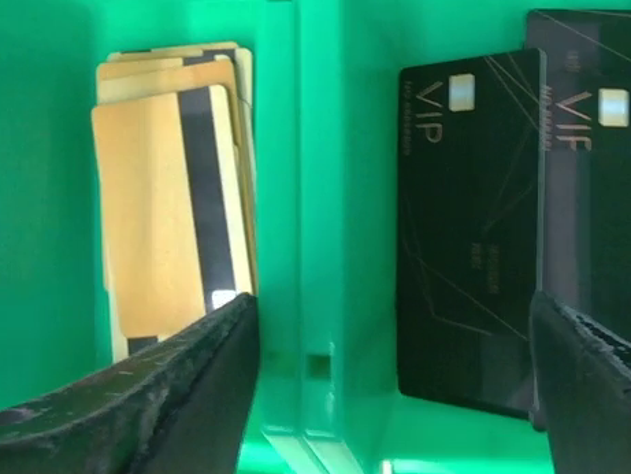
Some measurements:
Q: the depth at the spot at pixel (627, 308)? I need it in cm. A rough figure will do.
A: 17
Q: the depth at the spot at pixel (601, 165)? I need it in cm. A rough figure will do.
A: 17
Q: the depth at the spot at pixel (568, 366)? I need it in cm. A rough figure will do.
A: 11
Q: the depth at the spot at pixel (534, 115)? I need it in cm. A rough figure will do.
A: 16
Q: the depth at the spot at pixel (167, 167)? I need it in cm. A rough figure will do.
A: 22
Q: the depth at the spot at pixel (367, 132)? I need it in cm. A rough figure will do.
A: 16
